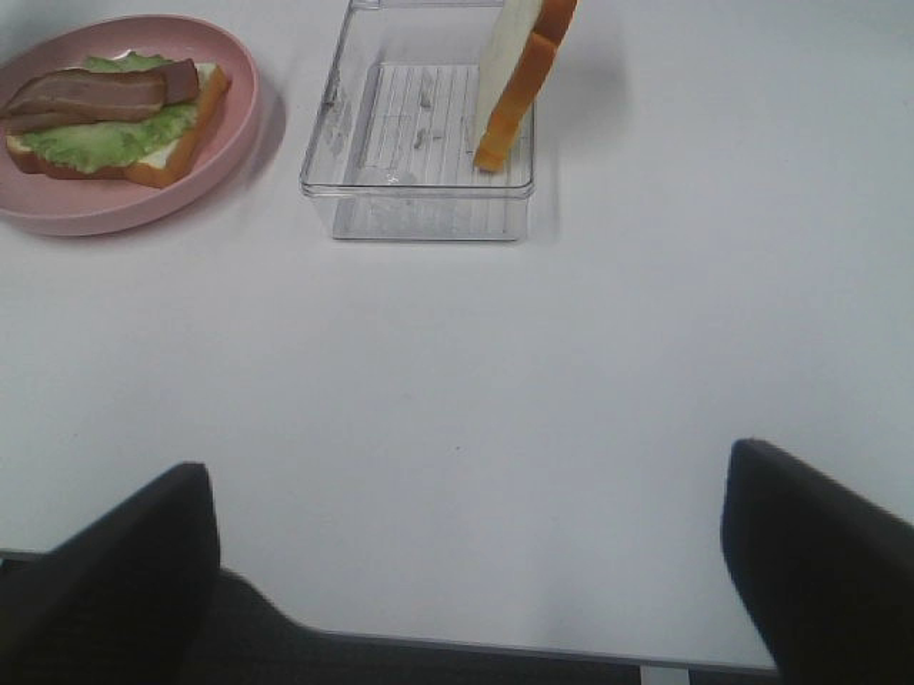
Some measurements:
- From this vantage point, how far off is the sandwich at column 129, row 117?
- Somewhere near 0.456 m.
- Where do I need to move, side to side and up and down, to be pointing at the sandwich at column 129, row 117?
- Move 0.200 m to the left and 0.027 m up to align with the sandwich at column 129, row 117.
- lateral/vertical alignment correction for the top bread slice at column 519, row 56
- The offset is 0.040 m to the right and 0.066 m up.
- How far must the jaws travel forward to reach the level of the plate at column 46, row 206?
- 0.354 m or so.
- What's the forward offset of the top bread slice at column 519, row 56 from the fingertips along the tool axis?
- 0.308 m from the fingertips.
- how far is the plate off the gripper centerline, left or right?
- For the plate: 0.252 m to the left.
